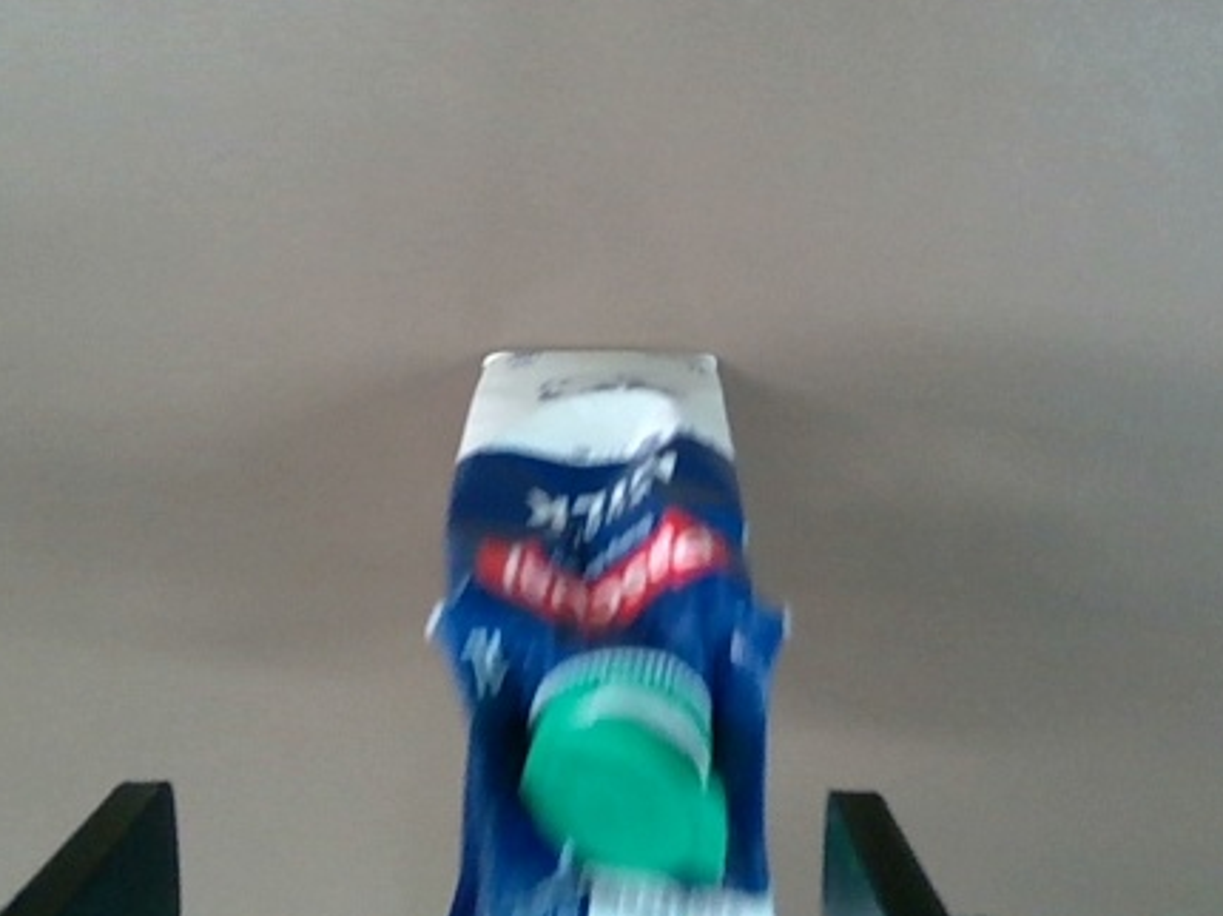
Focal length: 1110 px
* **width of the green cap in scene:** 2.9 centimeters
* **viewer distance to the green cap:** 17.0 centimeters
